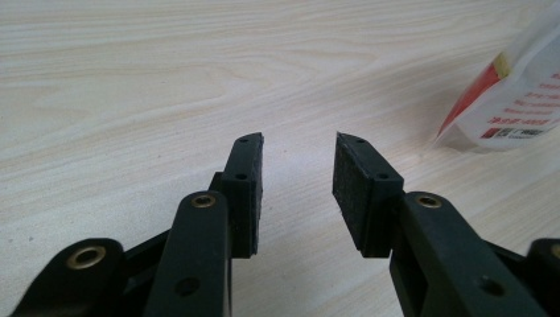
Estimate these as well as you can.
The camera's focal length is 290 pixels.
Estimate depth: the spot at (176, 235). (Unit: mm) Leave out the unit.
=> 62
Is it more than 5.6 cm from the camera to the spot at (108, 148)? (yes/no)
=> yes
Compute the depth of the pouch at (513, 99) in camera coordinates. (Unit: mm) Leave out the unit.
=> 137
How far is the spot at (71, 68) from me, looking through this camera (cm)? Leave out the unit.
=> 15.7
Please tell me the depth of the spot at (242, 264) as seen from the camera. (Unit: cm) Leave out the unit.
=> 11.9
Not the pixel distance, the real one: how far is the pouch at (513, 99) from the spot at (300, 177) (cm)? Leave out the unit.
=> 10.9
